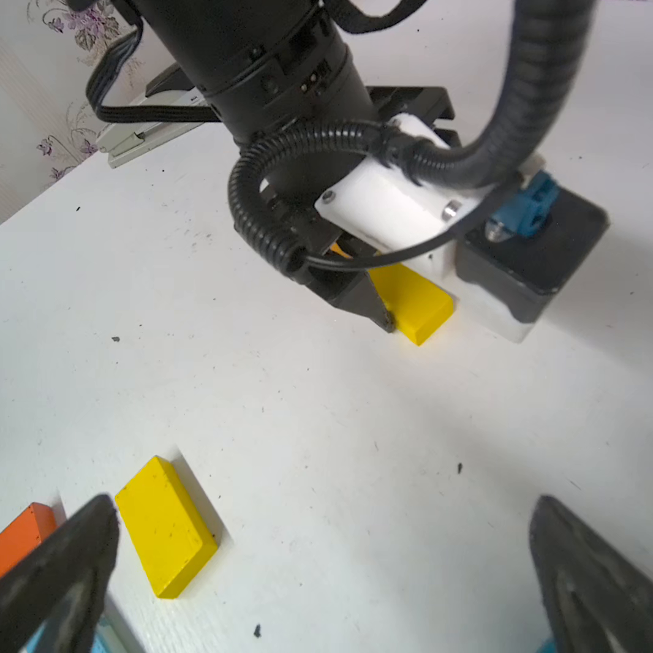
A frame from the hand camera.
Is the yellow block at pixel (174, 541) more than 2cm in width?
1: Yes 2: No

1

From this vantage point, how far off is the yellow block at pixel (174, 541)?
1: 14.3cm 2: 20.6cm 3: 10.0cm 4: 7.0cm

2

